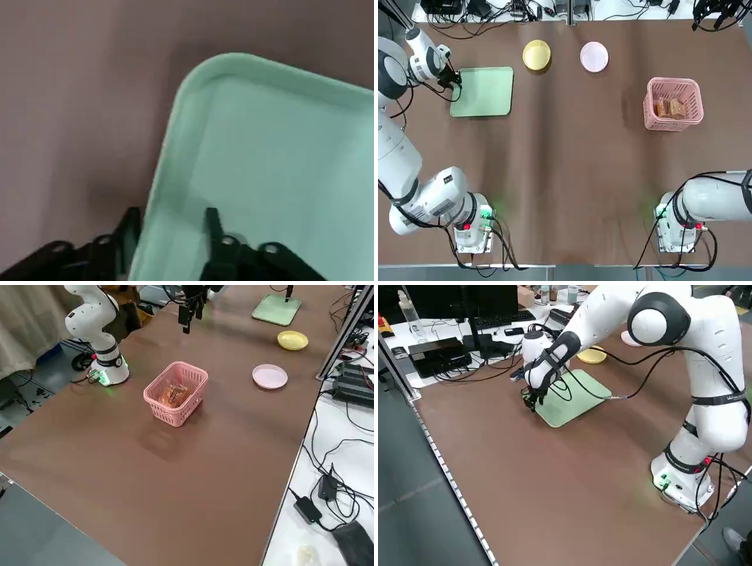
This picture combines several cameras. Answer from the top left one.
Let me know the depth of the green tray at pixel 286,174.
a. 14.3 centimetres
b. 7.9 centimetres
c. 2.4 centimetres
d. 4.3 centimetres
a
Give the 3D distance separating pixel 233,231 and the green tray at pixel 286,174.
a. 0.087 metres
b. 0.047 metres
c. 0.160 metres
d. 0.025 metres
b
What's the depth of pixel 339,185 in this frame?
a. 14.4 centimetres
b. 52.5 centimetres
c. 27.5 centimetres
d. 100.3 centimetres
a
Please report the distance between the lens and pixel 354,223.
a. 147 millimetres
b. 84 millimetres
a
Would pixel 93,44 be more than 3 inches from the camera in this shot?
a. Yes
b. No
a
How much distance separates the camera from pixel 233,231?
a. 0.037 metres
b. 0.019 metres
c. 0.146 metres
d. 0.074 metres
c
